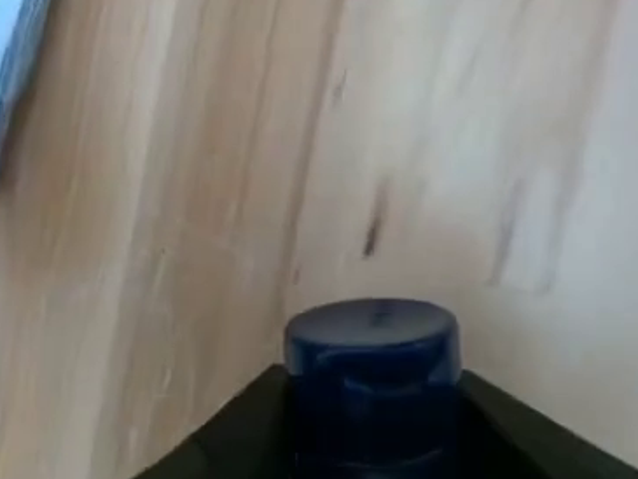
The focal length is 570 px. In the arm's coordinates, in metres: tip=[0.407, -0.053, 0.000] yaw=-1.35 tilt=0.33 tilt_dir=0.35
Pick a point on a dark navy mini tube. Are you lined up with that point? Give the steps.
Dark navy mini tube: at (373, 350)
Spot straight below the gripper: (371, 392)
Offset right in the picture ≈ -0.001 m
Offset up in the picture ≈ 0.011 m
Picture right, in the arm's axes = (cos(yaw), sin(yaw)) = (cos(-1.35), sin(-1.35)) = (0.219, -0.976)
Picture up, in the arm's axes = (-sin(yaw), cos(yaw)) = (0.976, 0.219)
Move = offset right * picture right + offset up * picture up = -0.001 * (0.219, -0.976) + 0.011 * (0.976, 0.219) = (0.011, 0.003) m
Target = tip + move = (0.407, -0.053) + (0.011, 0.003) = (0.418, -0.050) m
Length of the move = sqrt(0.011^2 + 0.003^2) = 0.011 m
Lined up (within 0.02 m)? 0.011 < 0.02, so yes
